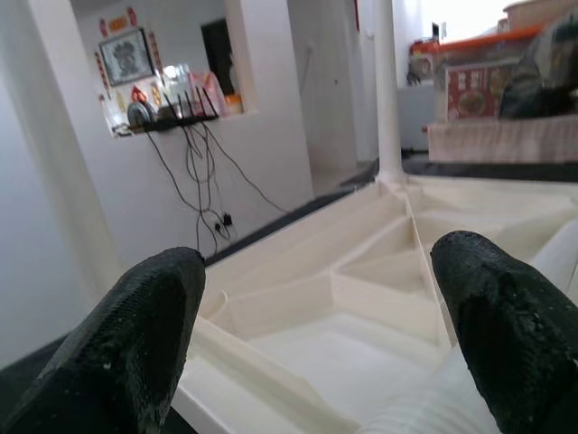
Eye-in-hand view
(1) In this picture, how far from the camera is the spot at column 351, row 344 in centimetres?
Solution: 25.9 cm, roughly.
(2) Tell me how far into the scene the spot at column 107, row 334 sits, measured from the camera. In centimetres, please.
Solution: It's about 6.2 cm away.
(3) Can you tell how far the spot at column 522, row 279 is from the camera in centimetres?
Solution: I'd estimate 6.9 cm.
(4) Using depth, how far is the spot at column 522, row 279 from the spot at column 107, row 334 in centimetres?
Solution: Approximately 7.6 cm.
